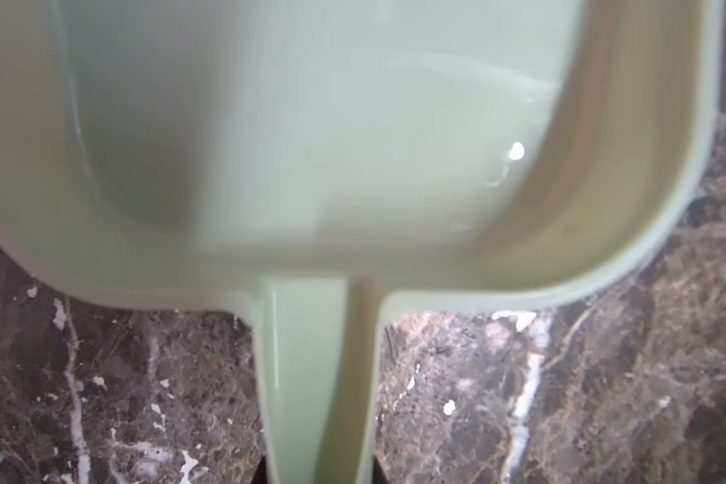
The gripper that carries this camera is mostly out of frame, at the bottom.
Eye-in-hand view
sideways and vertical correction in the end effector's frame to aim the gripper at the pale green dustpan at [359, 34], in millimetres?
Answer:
right: 9 mm and up: 86 mm
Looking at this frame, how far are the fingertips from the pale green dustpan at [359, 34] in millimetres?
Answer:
92 mm
